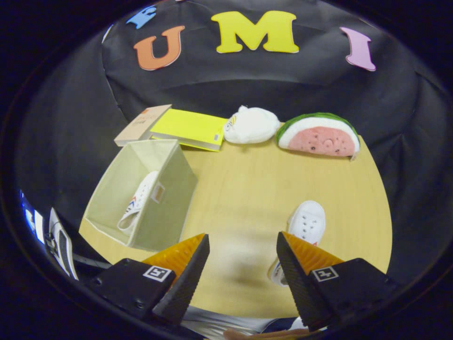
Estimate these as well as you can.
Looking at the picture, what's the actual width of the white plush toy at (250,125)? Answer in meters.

My estimate is 0.184 meters.

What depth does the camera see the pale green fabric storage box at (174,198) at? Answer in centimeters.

It's 30.9 centimeters away.

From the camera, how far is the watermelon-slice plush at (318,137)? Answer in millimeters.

Approximately 407 millimeters.

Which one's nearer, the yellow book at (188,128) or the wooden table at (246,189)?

The wooden table is closer.

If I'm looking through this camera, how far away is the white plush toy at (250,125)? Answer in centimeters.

Roughly 45.0 centimeters from the viewpoint.

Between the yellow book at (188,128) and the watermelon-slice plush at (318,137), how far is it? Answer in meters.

Somewhere around 0.439 meters.

